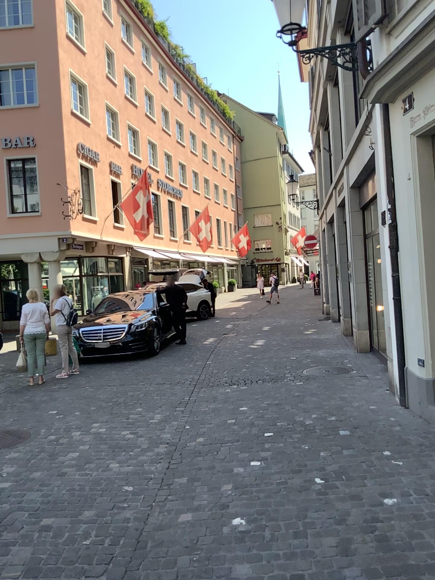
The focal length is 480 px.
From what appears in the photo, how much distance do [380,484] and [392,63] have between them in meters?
3.64

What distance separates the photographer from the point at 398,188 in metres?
4.88

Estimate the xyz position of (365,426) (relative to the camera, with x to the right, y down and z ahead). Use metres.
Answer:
(1.41, 1.32, 4.63)

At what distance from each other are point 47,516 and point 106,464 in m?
0.91

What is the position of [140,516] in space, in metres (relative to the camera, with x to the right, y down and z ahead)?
(-0.52, 1.53, 3.24)

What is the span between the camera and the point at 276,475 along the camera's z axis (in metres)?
3.68

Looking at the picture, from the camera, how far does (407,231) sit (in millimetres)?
4676

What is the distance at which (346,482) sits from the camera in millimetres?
3449

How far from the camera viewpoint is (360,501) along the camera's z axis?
3.17 m

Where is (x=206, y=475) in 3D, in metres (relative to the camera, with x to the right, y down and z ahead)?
(-0.10, 1.48, 3.80)

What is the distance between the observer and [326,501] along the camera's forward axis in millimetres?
3213

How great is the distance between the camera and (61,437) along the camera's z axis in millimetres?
4938

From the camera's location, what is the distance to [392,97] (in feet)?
15.9

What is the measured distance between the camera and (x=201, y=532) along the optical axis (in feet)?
9.79
